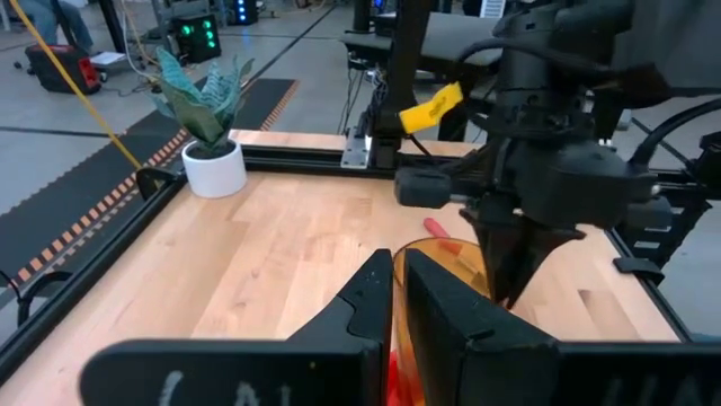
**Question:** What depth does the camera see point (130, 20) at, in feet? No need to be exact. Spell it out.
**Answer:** Twelve feet.

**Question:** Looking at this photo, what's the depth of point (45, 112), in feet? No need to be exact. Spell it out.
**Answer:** Ten feet.

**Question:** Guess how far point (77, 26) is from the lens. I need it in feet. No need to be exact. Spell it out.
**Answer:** Twelve feet.

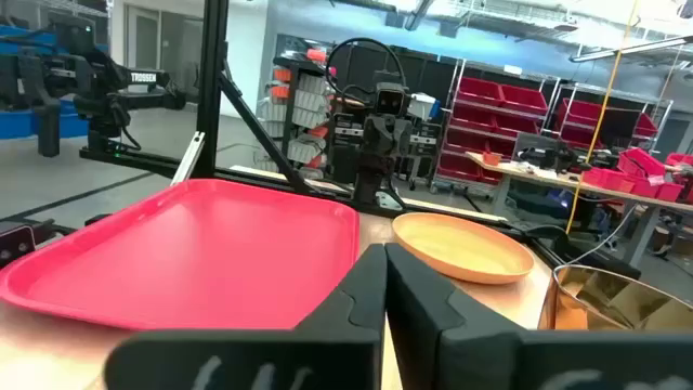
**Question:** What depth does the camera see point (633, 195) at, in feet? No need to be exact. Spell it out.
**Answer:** Seven feet.

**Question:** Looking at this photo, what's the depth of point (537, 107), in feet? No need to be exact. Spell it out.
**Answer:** Thirteen feet.

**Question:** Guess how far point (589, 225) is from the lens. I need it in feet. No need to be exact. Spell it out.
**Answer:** Eleven feet.

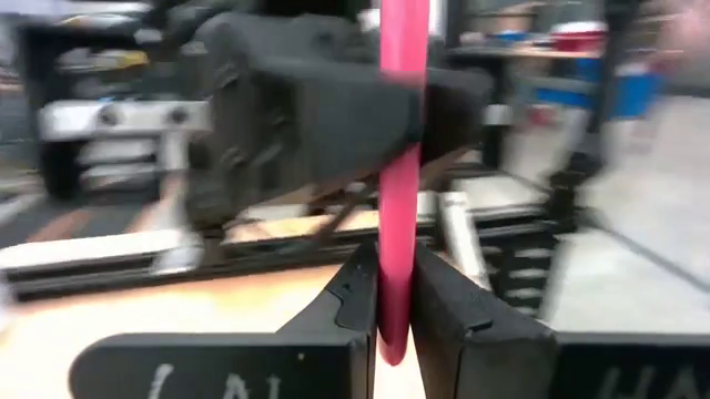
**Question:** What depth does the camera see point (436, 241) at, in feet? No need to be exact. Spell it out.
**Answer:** Two feet.

